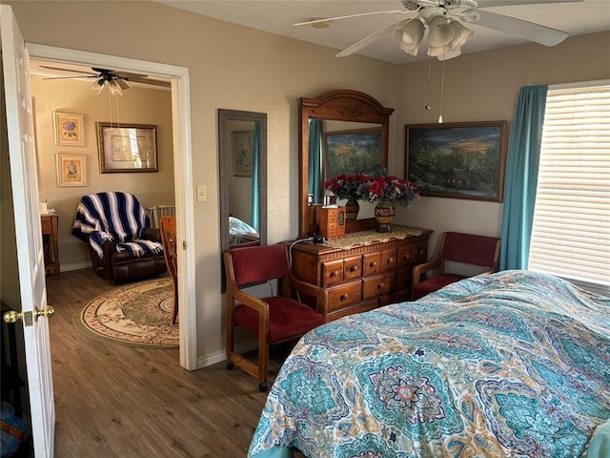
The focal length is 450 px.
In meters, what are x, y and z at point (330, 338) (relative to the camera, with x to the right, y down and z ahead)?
(0.12, 0.50, 2.04)

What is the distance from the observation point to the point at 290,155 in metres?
3.73

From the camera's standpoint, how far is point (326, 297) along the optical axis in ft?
11.2

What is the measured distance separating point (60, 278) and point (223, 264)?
3.39 m

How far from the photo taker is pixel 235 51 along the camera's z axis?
10.7 feet

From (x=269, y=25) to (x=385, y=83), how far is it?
1.65 meters

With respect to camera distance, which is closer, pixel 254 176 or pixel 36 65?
pixel 254 176

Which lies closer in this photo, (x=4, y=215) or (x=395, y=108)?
(x=4, y=215)

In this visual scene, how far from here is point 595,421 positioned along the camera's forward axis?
5.02 ft

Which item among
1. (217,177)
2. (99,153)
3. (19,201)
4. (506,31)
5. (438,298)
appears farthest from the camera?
(99,153)

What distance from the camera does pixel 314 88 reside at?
3.84 m

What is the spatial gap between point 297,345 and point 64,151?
16.8ft

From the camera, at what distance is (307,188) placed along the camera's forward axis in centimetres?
386

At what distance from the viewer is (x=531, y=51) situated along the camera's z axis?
12.0ft

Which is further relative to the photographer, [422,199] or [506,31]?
[422,199]

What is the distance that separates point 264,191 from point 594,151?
2.55m

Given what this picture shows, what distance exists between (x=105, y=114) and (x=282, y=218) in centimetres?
385

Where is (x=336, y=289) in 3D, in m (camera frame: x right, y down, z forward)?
(0.26, 0.48, 3.58)

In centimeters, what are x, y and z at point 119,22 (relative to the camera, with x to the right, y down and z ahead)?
(-112, -124, 270)

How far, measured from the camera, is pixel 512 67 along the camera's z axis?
12.4 ft

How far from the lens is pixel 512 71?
3777mm

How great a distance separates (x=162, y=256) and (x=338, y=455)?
4.38 meters

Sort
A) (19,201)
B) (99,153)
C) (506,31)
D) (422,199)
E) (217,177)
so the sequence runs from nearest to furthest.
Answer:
(19,201)
(506,31)
(217,177)
(422,199)
(99,153)
